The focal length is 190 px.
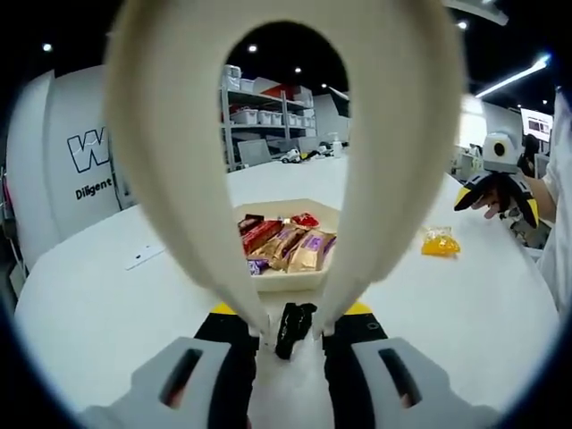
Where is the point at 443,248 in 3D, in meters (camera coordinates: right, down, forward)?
(0.180, 0.040, 0.165)

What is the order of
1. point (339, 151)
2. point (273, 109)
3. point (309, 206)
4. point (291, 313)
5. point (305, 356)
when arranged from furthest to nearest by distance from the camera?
point (273, 109) → point (339, 151) → point (309, 206) → point (291, 313) → point (305, 356)

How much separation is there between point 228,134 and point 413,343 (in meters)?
2.61

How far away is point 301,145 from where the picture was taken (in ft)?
9.94

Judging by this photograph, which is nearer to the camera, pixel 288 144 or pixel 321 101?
pixel 288 144

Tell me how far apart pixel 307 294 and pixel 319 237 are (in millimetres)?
70

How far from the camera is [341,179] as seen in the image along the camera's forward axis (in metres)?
0.58

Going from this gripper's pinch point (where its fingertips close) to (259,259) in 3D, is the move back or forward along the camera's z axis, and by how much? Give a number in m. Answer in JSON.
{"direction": "forward", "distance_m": 0.065}

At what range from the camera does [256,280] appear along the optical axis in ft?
0.46

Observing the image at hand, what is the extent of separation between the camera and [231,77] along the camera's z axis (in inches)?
82.31

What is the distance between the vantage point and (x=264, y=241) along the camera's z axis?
0.22 metres

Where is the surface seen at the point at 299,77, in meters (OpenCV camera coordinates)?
(0.241, -3.420, 3.825)

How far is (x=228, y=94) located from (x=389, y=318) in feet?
9.50

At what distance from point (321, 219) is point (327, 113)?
459.9 cm

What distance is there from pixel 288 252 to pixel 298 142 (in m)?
3.18

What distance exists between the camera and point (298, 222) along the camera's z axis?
0.872 feet

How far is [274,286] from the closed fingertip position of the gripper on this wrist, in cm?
2.3

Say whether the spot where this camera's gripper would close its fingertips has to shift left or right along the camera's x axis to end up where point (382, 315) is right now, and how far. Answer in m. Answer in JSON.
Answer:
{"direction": "right", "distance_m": 0.075}

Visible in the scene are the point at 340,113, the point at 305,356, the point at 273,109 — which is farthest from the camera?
the point at 273,109

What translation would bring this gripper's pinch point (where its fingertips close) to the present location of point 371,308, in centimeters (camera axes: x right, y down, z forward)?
(6.9, 2.7, 0.5)

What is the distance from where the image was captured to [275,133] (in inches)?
133.93

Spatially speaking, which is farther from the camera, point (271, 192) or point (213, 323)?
point (271, 192)

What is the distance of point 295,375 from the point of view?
0.09 meters

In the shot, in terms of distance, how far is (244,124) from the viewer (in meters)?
2.55

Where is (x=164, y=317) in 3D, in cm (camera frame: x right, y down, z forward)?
(-11.8, 9.7, 12.7)

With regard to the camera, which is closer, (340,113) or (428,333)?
(428,333)

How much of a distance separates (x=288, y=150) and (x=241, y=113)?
1136 millimetres
